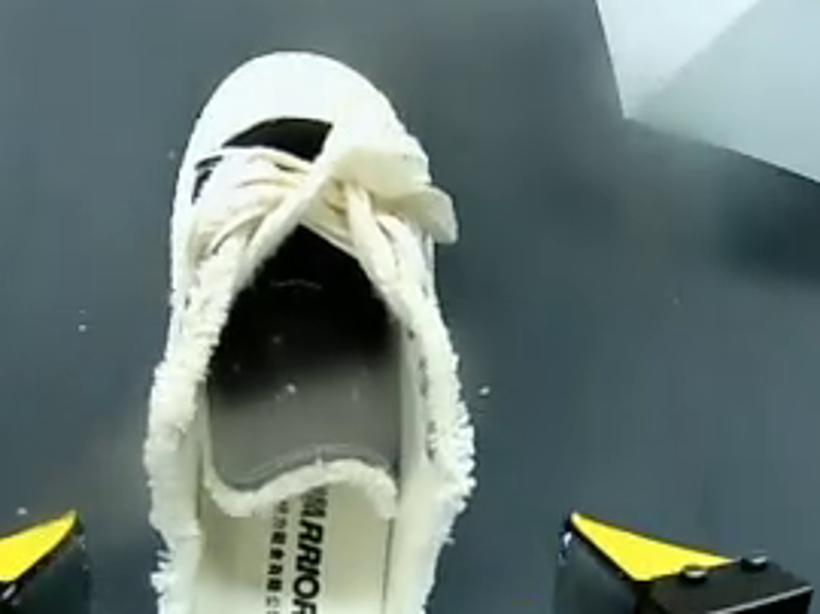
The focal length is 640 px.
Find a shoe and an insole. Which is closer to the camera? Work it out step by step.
Shoe: at (311, 448), depth ≈ 16.0 cm
Insole: at (290, 572), depth ≈ 20.4 cm
Compare the depths: 16.0 < 20.4
Answer: shoe
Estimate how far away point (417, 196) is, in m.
0.186
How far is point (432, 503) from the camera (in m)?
0.149
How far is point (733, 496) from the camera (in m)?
0.276
